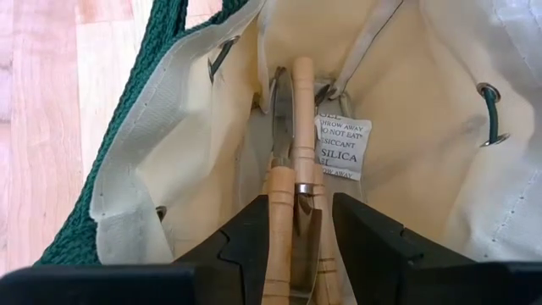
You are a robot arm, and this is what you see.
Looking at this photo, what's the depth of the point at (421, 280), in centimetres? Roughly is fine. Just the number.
5
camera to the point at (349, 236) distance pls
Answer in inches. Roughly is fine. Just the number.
3
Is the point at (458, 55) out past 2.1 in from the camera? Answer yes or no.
Yes.
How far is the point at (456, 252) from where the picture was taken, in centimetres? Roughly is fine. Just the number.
6
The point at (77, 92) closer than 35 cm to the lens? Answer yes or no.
Yes.
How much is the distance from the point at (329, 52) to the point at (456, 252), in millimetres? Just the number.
158
